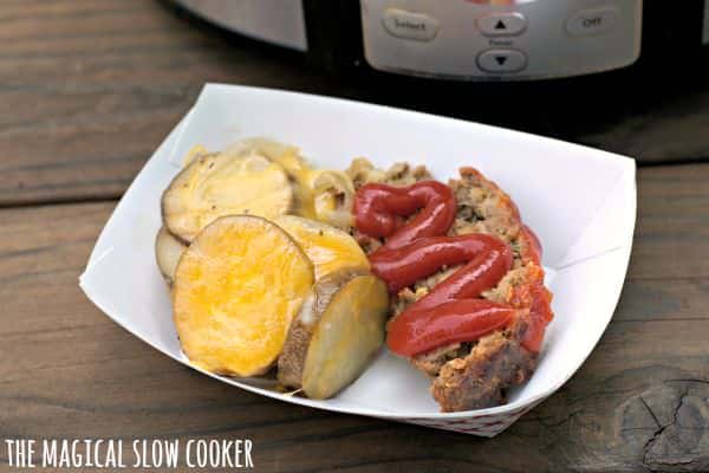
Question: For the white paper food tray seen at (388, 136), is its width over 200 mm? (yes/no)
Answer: no

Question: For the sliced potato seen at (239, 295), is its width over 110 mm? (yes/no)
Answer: no

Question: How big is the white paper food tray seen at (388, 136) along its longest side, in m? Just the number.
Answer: 0.180

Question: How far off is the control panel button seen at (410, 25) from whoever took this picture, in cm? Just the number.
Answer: 57.1

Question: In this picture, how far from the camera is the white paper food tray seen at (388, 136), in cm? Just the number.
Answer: 57.6

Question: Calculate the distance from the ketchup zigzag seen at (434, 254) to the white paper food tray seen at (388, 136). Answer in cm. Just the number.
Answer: 7.9

